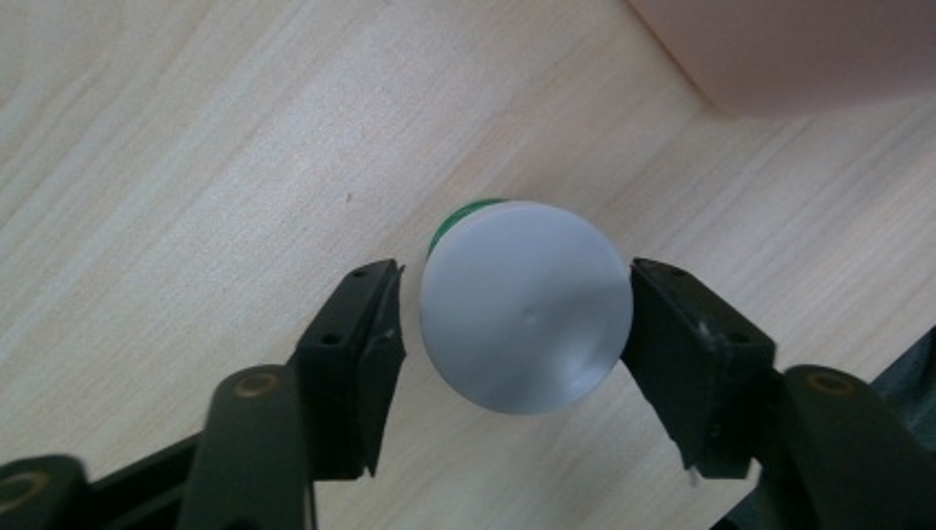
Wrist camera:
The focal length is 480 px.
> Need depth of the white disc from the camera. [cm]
7.7 cm
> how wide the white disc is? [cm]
3.7 cm
